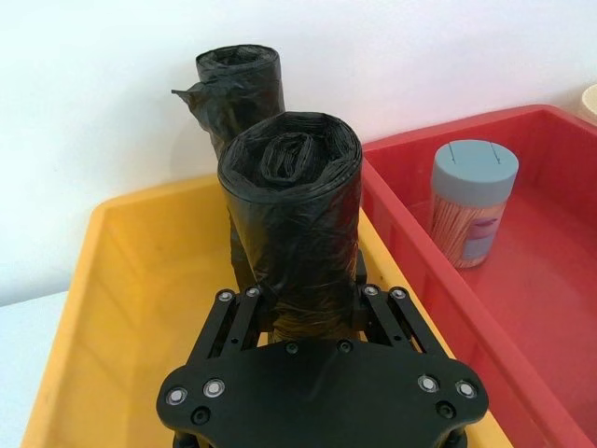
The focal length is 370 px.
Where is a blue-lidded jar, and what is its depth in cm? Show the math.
Pixel: (471, 219)
Edge pixels: (433, 192), (502, 213)
Apparent size = sqrt((502 - 433)^2 + (213 - 192)^2) = 72 px
Actual size: about 4.5 cm
Distance from the camera = focal length * actual size / apparent size = 370 * 4.5 / 72 = 23.1 cm
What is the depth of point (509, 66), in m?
0.285
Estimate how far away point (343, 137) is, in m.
0.119
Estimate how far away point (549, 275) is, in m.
0.259
